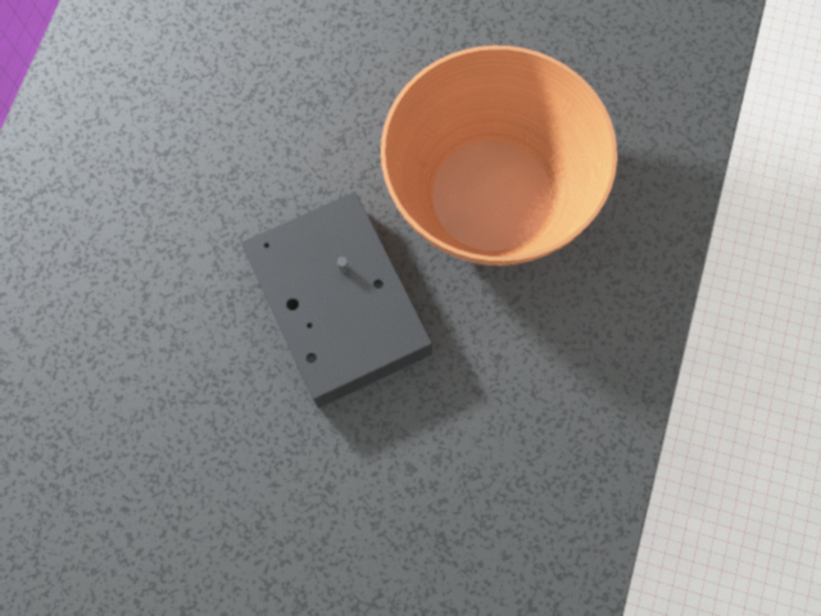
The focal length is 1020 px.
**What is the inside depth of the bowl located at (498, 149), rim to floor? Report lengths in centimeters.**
8.0 cm

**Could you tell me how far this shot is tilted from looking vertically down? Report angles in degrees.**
17 degrees

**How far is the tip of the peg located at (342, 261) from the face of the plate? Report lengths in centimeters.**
1.6 cm

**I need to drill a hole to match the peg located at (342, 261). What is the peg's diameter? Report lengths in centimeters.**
0.7 cm

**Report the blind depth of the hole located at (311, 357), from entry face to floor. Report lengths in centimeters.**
0.8 cm

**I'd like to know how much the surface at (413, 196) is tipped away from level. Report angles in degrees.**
63 degrees

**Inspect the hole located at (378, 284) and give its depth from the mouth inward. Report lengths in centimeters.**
0.8 cm

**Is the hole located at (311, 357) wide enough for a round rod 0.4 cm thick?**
yes

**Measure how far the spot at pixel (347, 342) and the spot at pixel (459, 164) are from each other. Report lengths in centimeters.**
17.3 cm

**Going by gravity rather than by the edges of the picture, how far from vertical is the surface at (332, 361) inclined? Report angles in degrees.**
90 degrees

